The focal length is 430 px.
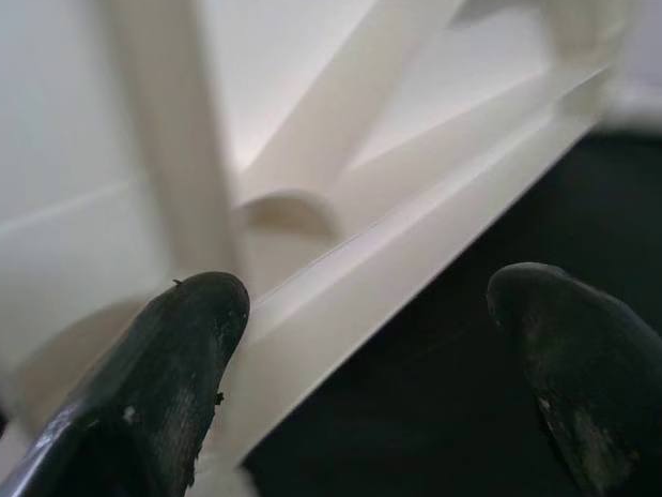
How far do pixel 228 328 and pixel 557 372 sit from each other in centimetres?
6.3

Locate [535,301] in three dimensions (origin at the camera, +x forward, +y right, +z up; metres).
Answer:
(0.086, 0.041, -0.011)

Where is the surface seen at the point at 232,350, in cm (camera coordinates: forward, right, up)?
(9.6, -2.2, -2.3)

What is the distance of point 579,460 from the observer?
0.236 feet

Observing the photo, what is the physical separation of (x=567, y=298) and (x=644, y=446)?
26mm

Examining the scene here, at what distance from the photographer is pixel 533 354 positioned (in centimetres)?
8.6

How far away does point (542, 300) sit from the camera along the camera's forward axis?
0.275 feet

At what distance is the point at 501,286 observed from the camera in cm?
9.6

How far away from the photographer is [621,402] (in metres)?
0.064

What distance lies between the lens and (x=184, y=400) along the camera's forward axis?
0.070m

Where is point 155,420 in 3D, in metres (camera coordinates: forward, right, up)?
(0.064, -0.026, -0.025)

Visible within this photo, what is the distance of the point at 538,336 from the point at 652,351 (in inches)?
0.89

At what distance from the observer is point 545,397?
8.1 centimetres

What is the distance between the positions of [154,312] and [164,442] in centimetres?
2.0

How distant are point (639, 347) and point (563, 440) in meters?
0.023

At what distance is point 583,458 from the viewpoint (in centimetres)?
7.1

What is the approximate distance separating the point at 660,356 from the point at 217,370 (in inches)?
2.90

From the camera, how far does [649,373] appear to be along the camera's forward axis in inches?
2.37
